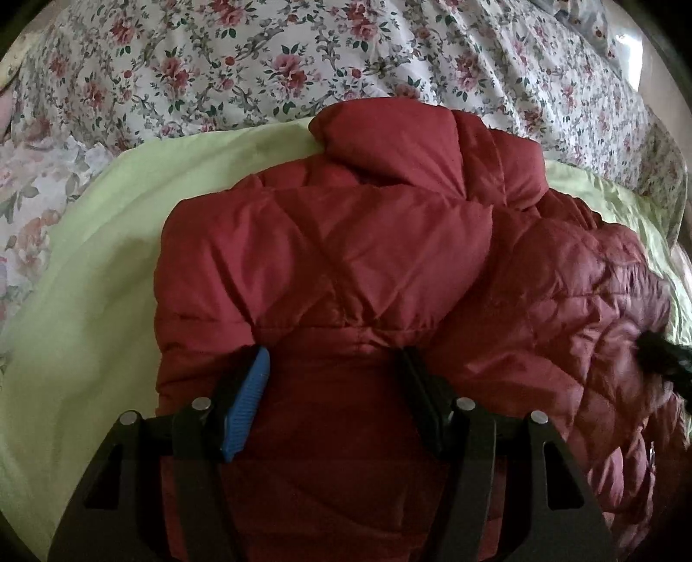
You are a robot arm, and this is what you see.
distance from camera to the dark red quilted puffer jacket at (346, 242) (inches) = 4.5
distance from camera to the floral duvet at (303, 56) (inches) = 8.5
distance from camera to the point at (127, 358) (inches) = 5.7
